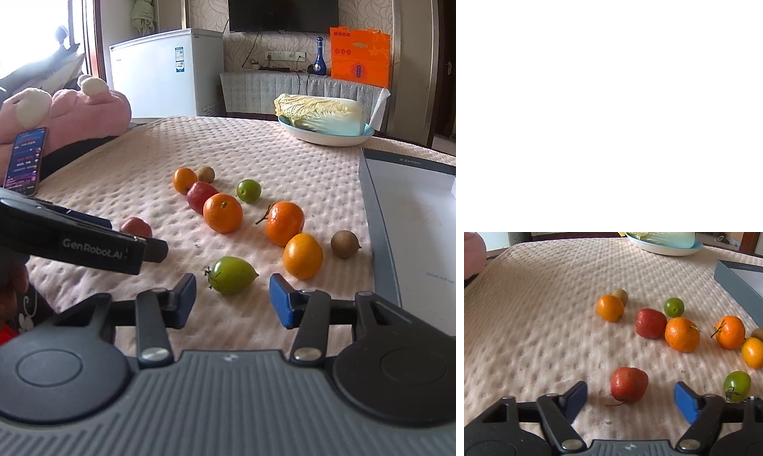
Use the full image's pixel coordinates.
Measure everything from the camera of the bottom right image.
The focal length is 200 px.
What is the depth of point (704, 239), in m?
2.53
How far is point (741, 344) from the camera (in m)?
0.21
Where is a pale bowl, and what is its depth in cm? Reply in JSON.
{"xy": [658, 249], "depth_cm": 41.0}
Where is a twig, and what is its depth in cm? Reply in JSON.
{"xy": [718, 329], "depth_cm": 21.4}
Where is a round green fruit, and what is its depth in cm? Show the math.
Position in the image: (674, 307)
Opposite edges: (663, 309), (684, 305)
Apparent span = √((684 − 663)² + (309 − 305)²) = 21 px
True span ≈ 2.7 cm
Depth = focal length × true span / apparent span = 200 × 2.7 / 21 = 25.7 cm
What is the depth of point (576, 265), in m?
0.36
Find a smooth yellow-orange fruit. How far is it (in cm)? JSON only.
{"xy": [754, 353], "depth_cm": 19.0}
